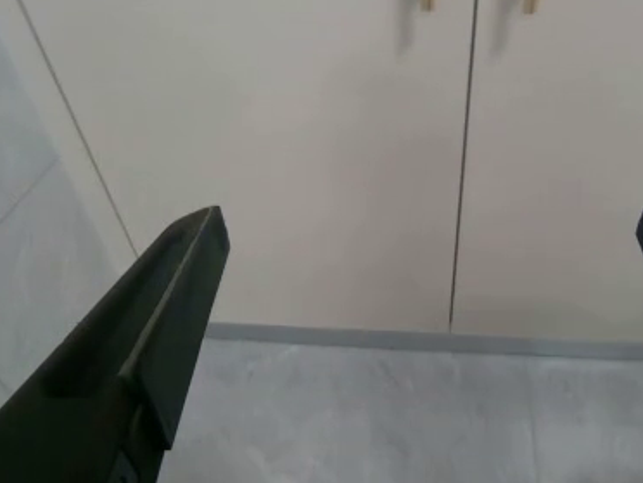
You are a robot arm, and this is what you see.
Which is further off, the spot at (x=273, y=445) or the spot at (x=426, y=113)?
Answer:
It would be the spot at (x=273, y=445).
Checking: how far is the spot at (x=341, y=28) from my camera right now?
Answer:
I'd say 18.7 in.
distance the spot at (x=341, y=28) and the spot at (x=26, y=322)
Answer:
About 16.9 in.
What's the depth of the spot at (x=26, y=322) in this frame?
Answer:
The camera is 23.8 in from the spot at (x=26, y=322).
Given 10 in, is the spot at (x=362, y=109) nearer the camera than that?
Answer:
nope
Can you tell how far the spot at (x=471, y=243) is from the camera?
Answer:
24.6 in from the camera.
Camera distance of the spot at (x=455, y=158)?
Answer:
Roughly 21.6 in.
Kindly provide the distance between the spot at (x=273, y=445) and the spot at (x=426, y=113).
Answer:
Around 19.6 in.
